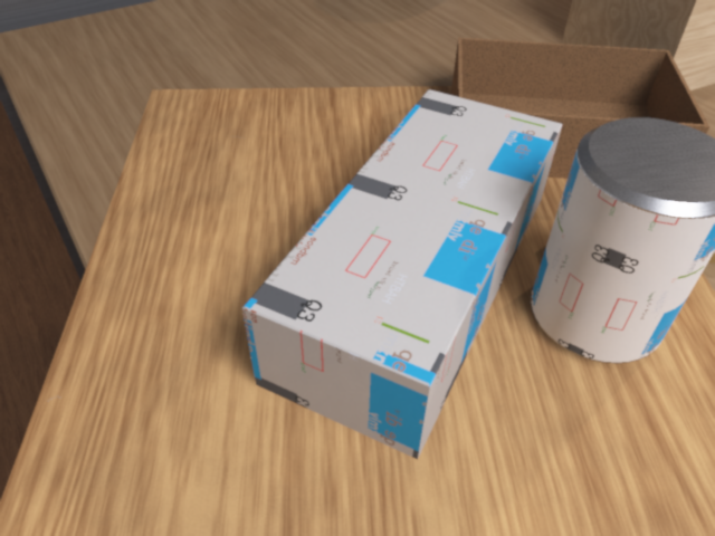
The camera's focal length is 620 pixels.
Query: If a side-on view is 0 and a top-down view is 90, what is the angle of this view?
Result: 45°
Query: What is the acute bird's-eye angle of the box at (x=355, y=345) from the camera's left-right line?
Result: 63°
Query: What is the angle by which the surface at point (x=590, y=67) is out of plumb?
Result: 0°
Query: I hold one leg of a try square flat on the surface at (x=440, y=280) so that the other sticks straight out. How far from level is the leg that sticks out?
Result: 90°
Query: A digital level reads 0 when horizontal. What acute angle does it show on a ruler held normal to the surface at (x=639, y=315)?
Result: 0°
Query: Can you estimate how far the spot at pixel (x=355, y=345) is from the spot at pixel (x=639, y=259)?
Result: 13.3 cm
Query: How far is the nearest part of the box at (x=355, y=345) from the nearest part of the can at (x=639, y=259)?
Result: 1.9 cm
